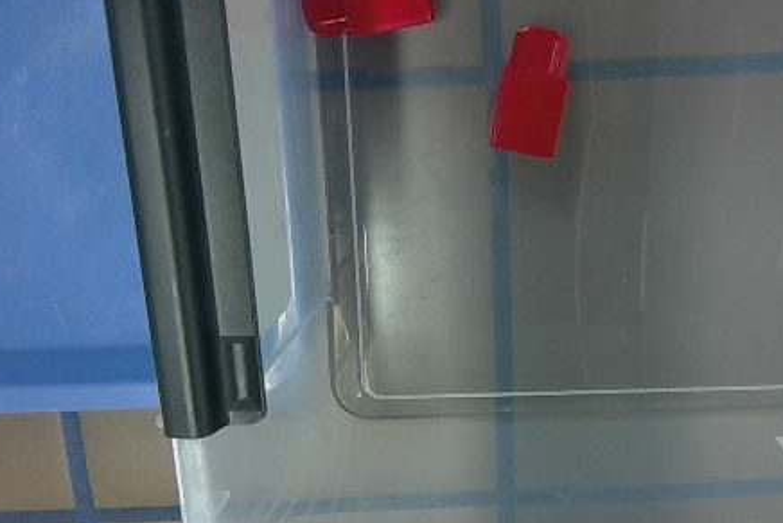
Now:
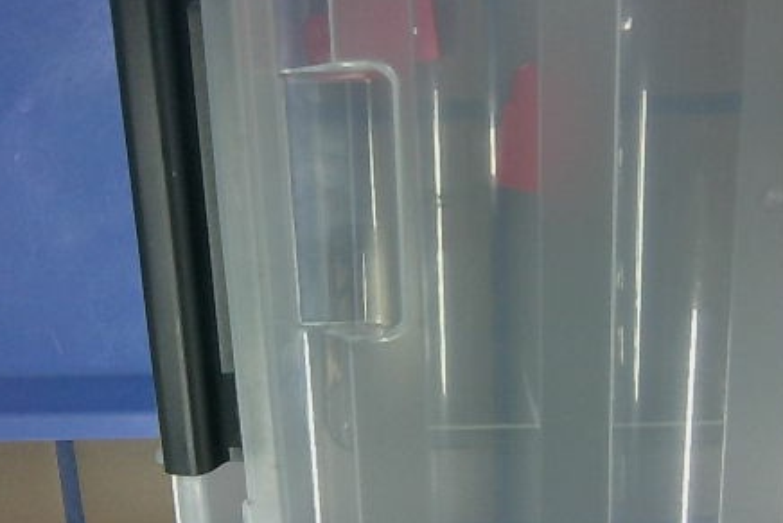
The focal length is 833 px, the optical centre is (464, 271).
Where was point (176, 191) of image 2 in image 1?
[170, 151]
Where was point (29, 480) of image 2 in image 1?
[36, 453]
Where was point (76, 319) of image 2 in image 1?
[78, 291]
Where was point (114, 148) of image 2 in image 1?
[112, 118]
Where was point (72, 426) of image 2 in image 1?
[77, 398]
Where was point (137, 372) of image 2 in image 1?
[139, 343]
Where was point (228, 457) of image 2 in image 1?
[229, 421]
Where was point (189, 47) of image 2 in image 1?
[179, 5]
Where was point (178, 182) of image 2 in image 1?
[171, 142]
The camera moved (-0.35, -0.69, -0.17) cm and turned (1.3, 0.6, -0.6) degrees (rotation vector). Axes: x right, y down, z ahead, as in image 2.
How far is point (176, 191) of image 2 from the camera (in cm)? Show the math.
Match in image 1: (170, 151)
Lens distortion: small
With the camera's turn undone = (170, 151) rotated by (-1.3, -0.6, 0.6) degrees = (162, 167)
Shift in y = 167 - 191 = -24 px
Pixels from centre = 167 - 271 = -104 px
Depth = (focal length × move down - pixels from centre × move ahead) / shift = (833 × (-0.69) - (-104) × (-0.17)) / (-24) = (-574.77 - 17.68) / (-24) = -592.45 / (-24) = 24.7 cm
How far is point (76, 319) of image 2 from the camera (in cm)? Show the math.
Match in image 1: (78, 291)
Lens distortion: small
With the camera's turn undone = (78, 291) rotated by (-1.3, -0.6, 0.6) degrees = (67, 306)
Shift in y = 306 - 319 = -13 px
Pixels from centre = 306 - 271 = 35 px
Depth = (focal length × move down - pixels from centre × move ahead) / shift = (833 × (-0.69) - 35 × (-0.17)) / (-13) = (-574.77 - (-5.95)) / (-13) = -568.82 / (-13) = 43.8 cm
